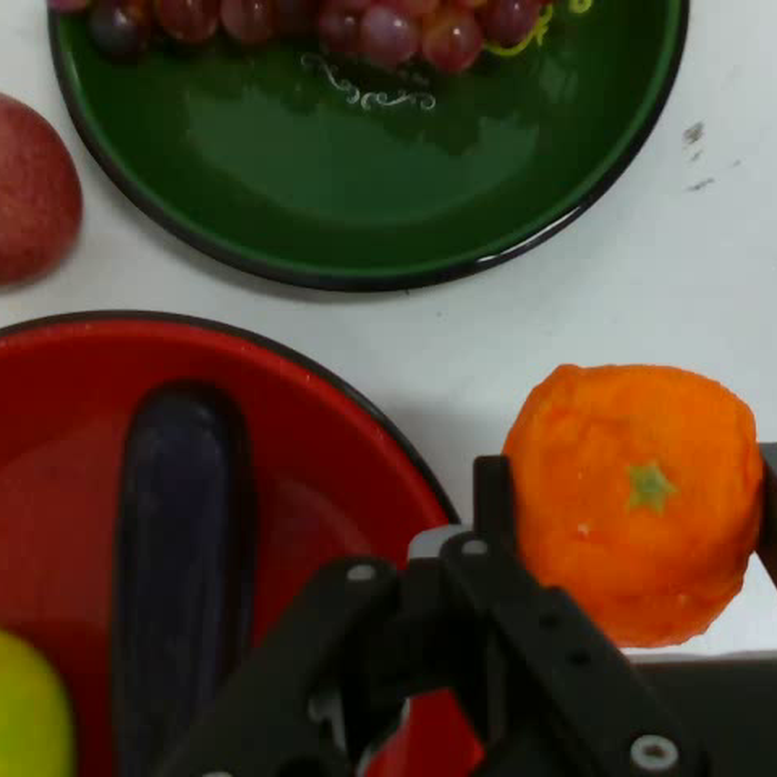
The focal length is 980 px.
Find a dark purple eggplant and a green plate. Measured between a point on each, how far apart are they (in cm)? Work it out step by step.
Dark purple eggplant: pixel (185, 551), depth ≈ 29.0 cm
Green plate: pixel (377, 180), depth ≈ 35.5 cm
Offset across the image ≈ 13.3 cm
Depth offset = 35.5 - 29.0 = 6.5 cm
Distance = √(offset across the image² + depth offset²) = √(13.3² + 6.5²) = 14.8 cm
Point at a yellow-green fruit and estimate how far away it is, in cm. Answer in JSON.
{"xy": [5, 706], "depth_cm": 26.7}
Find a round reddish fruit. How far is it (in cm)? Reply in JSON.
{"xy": [13, 186], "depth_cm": 30.8}
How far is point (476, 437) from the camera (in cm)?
34.1
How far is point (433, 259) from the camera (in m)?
0.325
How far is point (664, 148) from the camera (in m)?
0.362
